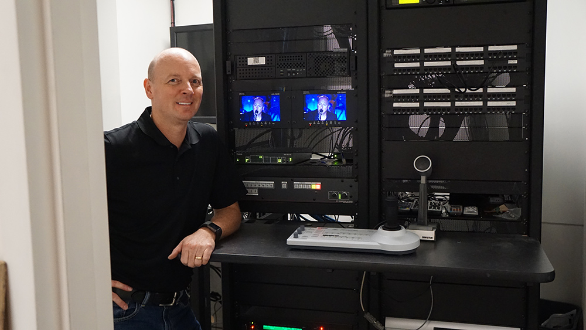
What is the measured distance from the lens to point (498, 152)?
73.0 inches

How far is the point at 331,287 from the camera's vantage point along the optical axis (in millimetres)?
2090

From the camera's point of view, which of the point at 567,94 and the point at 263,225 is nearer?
the point at 263,225

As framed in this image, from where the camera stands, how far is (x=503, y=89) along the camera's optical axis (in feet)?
6.02

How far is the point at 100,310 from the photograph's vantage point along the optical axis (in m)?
0.47

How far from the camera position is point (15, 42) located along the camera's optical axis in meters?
0.37

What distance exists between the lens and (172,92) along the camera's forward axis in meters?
1.86

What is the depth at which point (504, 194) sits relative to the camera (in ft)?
6.46

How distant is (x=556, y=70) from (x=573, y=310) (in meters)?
1.25

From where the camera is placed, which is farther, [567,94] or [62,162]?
[567,94]

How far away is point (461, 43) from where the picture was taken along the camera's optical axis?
6.04 ft

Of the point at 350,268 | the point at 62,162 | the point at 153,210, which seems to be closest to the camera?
the point at 62,162

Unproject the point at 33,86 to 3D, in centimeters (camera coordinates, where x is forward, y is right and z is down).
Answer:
(38, -20, -6)

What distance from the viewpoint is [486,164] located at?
187 centimetres

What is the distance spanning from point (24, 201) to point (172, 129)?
1.51 metres

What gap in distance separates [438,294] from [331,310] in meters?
0.45

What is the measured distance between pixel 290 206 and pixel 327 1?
849mm

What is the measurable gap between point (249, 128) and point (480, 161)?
937 millimetres

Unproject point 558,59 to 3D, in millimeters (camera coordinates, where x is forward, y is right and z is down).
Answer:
(2592, 1399, -555)

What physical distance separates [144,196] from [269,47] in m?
0.79

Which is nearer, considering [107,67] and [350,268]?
[350,268]

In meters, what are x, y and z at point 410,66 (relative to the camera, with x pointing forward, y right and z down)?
(1.90, 0.45, -0.38)

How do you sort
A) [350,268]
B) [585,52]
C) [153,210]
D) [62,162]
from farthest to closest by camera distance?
[585,52]
[153,210]
[350,268]
[62,162]
